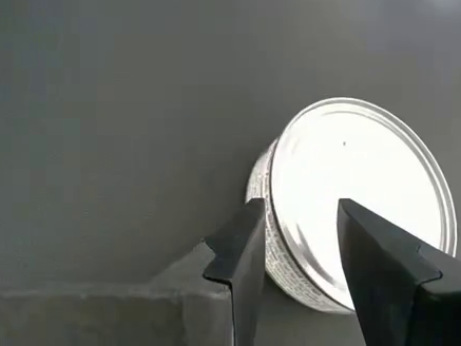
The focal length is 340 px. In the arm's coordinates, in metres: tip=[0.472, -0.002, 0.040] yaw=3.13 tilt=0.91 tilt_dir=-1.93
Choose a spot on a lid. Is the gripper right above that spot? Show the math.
Lid: at (359, 167)
Spot straight below the gripper: (293, 223)
Error right in the picture ≈ 0.032 m
Error up in the picture ≈ 0.028 m
Picture right, in the arm's axes = (cos(yaw), sin(yaw)) = (cos(3.13), sin(3.13)) = (-1.000, 0.012)
Picture up, in the arm's axes = (-sin(yaw), cos(yaw)) = (-0.012, -1.000)
Move = error right · picture right + error up · picture up = 0.032 · (-1.000, 0.012) + 0.028 · (-0.012, -1.000) = (-0.032, -0.028) m
Target = tip + move = (0.472, -0.002) + (-0.032, -0.028) = (0.440, -0.030) m
Length of the move = √((-0.032)² + (-0.028)²) = 0.043 m
Lined up (within 0.02 m)? 0.043 ≥ 0.02, so no
